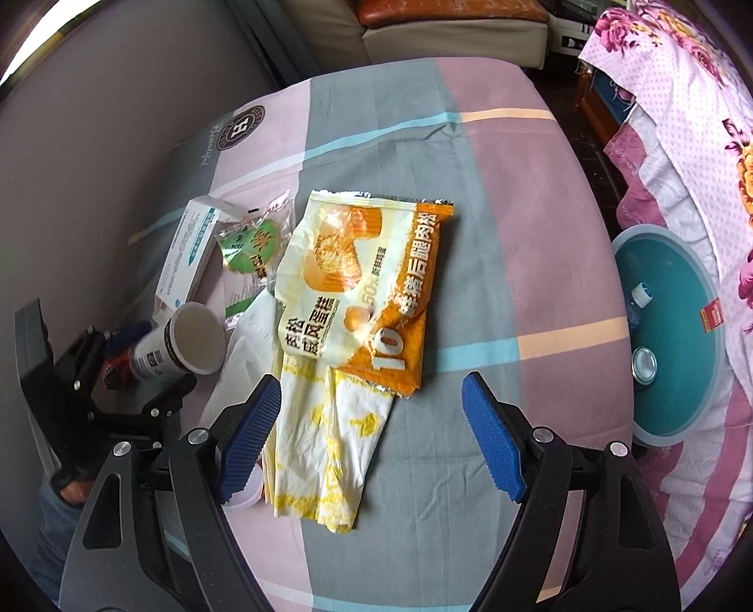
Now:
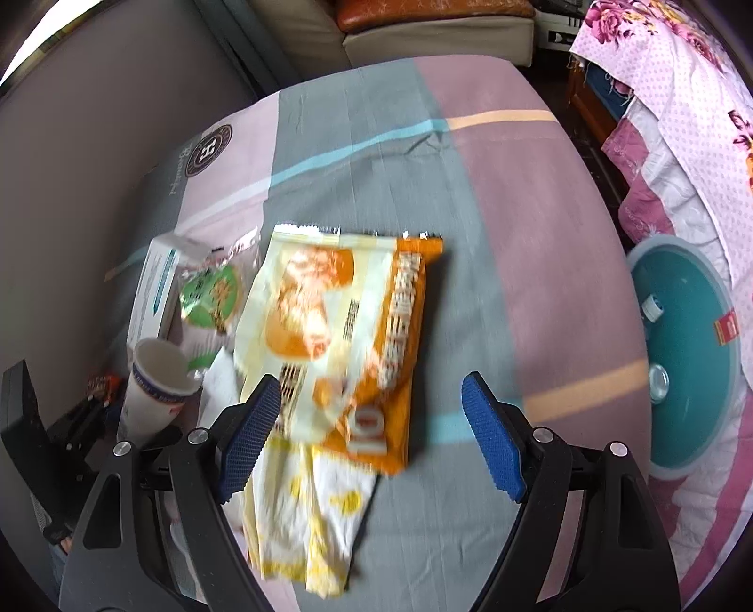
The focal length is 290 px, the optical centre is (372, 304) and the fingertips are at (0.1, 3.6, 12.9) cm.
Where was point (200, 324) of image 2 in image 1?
[239, 270]
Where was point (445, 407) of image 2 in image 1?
[453, 342]
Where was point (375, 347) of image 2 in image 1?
[398, 282]
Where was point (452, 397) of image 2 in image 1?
[459, 331]
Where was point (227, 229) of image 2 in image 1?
[263, 193]
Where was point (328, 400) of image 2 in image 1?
[357, 324]
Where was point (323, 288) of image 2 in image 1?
[355, 237]
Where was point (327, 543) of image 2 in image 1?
[343, 468]
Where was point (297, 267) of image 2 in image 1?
[333, 221]
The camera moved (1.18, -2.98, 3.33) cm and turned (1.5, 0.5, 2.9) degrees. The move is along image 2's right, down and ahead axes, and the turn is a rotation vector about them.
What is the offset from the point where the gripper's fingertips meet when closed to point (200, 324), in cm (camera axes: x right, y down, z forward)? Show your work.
Match in image 1: (239, 270)
Lens distortion: too large to triangulate
Depth by eye ≈ 16.6 cm
Right of the camera ≈ -11.3 cm
Down from the camera ≈ 1.3 cm
Offset = (right, down, depth) - fingertips = (-11.3, 1.3, 16.6) - (0.1, 3.6, 12.9) = (-11.4, -2.3, 3.7) cm
Is that point where the fingertips would close? no
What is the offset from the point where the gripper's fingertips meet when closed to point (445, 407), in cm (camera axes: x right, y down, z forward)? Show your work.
Match in image 1: (453, 342)
Lens distortion: too large to triangulate
Depth by eye ≈ 14.2 cm
Right of the camera ≈ 3.9 cm
Down from the camera ≈ 5.5 cm
Offset = (right, down, depth) - fingertips = (3.9, 5.5, 14.2) - (0.1, 3.6, 12.9) = (3.8, 1.9, 1.3) cm
Is that point where the fingertips would close? no
